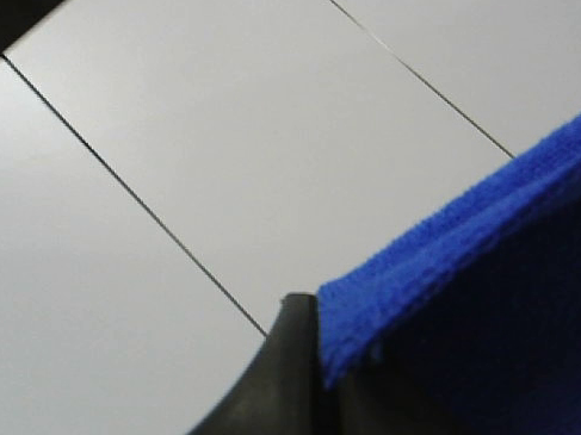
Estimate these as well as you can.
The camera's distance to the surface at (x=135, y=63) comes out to 0.82 meters.
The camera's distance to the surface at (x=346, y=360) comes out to 0.09 meters.
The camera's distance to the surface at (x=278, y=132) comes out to 0.78 meters.
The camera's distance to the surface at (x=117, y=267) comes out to 0.76 meters.
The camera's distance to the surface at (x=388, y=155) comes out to 0.76 meters.
